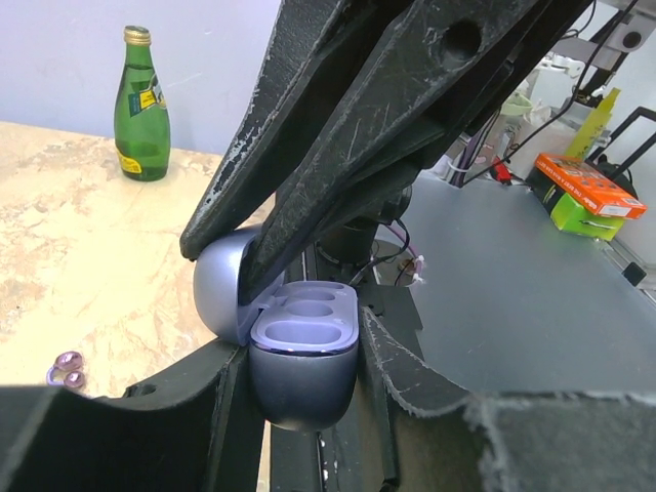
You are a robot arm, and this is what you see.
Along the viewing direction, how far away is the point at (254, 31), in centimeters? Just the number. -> 59.0
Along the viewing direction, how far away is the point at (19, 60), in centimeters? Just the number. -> 57.9
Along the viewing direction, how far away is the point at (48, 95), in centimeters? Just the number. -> 61.1
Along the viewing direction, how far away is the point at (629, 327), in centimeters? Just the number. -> 52.5
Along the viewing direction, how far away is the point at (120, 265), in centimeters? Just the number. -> 41.6
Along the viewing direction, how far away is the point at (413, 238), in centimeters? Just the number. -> 57.4
